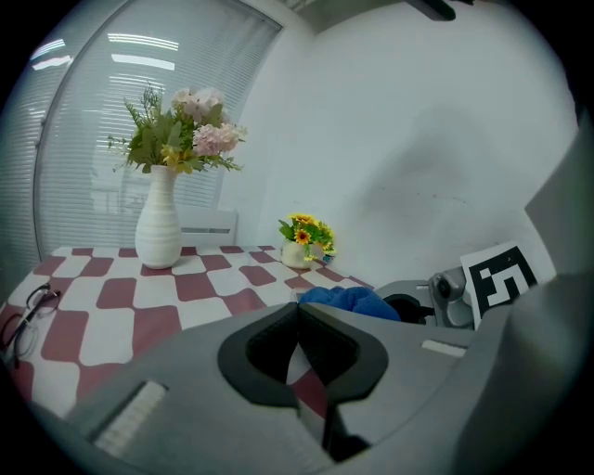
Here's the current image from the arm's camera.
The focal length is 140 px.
Which is the more faraway one, the spot at (x=268, y=292) or the spot at (x=318, y=324)?
a: the spot at (x=268, y=292)
b: the spot at (x=318, y=324)
a: the spot at (x=268, y=292)
I'm trying to tell which is farther from the camera, the spot at (x=260, y=296) or the spot at (x=393, y=169).
a: the spot at (x=260, y=296)
b: the spot at (x=393, y=169)
b: the spot at (x=393, y=169)
Compute the depth of the spot at (x=324, y=268) in camera coordinates.
a: 21.8 centimetres
b: 45.0 centimetres
c: 93.0 centimetres
b: 45.0 centimetres
How far from the camera would you say the spot at (x=182, y=169) is?
a: 28.3 centimetres
b: 18.8 centimetres
b: 18.8 centimetres
How far is the spot at (x=192, y=345) from me, looking through this camera?
a: 2.4 centimetres
b: 4.6 centimetres
c: 8.8 centimetres
d: 16.6 centimetres
b: 4.6 centimetres
Judging from the image, how far is the spot at (x=182, y=169) from the spot at (x=260, y=296)?
a: 94.9 centimetres
b: 26.6 centimetres
c: 50.2 centimetres
b: 26.6 centimetres
